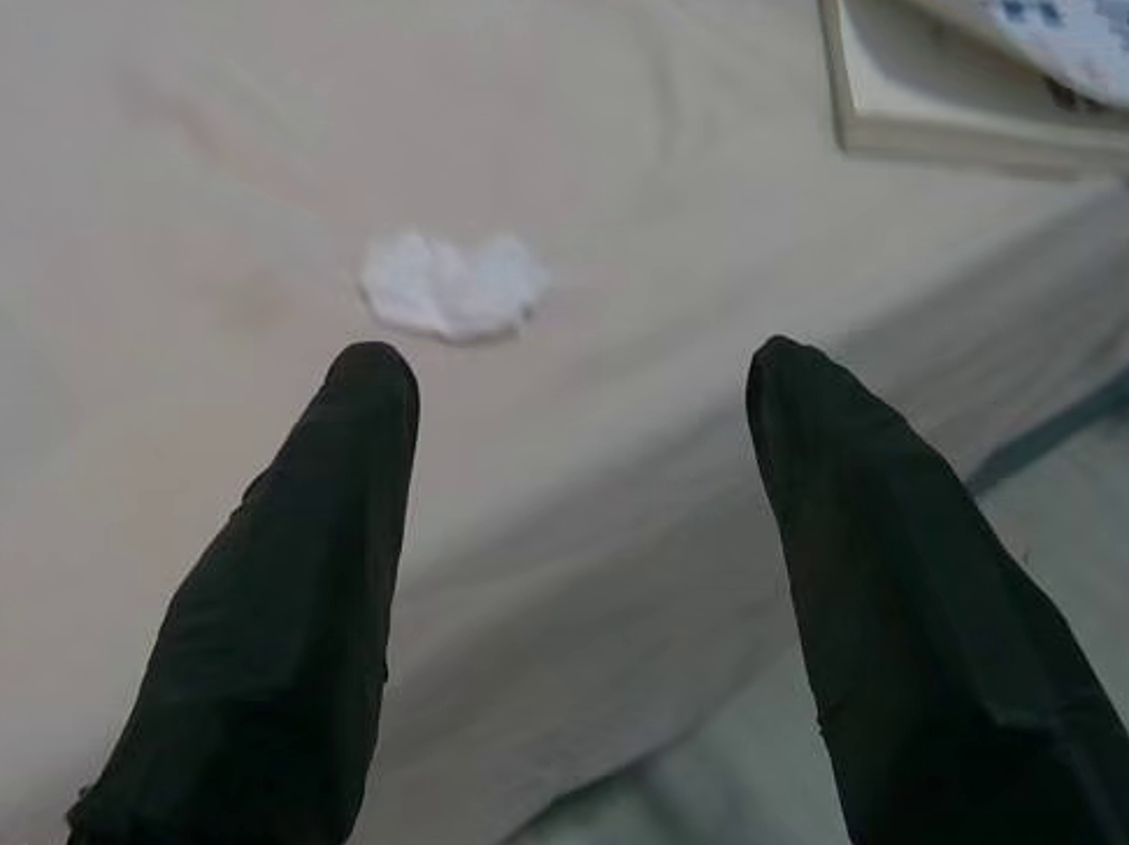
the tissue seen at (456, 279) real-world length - 7.2cm.
